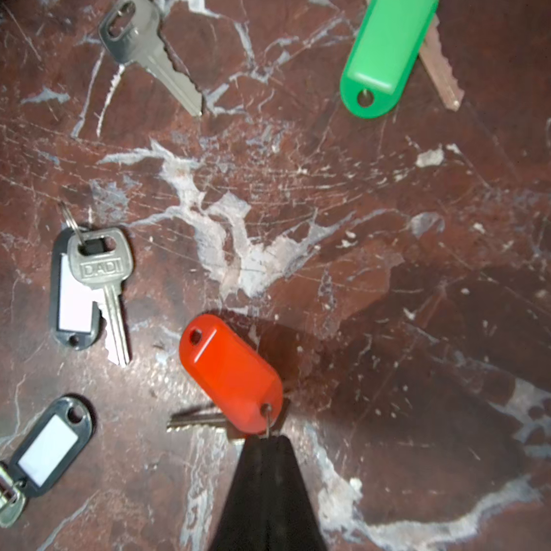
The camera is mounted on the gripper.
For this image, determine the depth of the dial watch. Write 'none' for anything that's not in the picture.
none
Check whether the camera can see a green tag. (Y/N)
Y
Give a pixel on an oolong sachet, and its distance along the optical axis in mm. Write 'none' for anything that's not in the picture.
none
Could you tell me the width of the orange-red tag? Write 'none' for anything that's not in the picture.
about 23 mm
